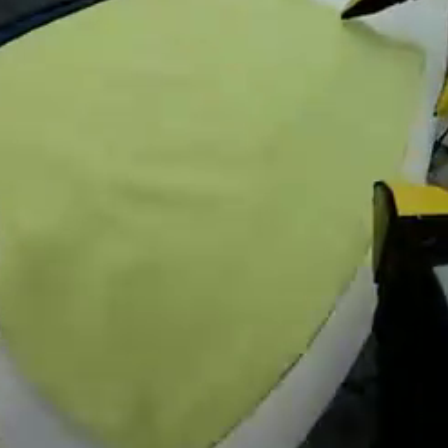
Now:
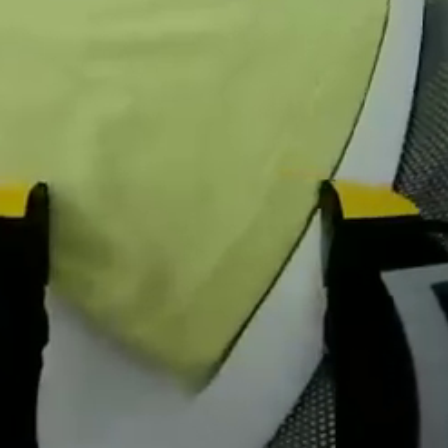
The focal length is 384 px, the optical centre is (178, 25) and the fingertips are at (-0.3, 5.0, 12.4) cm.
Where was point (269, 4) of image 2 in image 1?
[285, 182]
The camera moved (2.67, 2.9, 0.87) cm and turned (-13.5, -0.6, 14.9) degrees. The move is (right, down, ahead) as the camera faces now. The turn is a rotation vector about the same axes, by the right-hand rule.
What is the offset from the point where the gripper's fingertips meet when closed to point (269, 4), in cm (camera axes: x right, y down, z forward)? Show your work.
In image 1: (285, 182)
Lens distortion: too large to triangulate
Depth by eye ≈ 18.4 cm
Right of the camera = (x - centre x) * depth / focal length = (269 - 178) * 18.4 / 384 = 4.4 cm
Down from the camera = (y - centre y) * depth / focal length = (4 - 25) * 18.4 / 384 = -1.0 cm
Offset = (right, down, depth) - fingertips = (4.4, -1.0, 18.4) - (-0.3, 5.0, 12.4) = (4.7, -6.0, 6.0) cm
Between the fingers? no
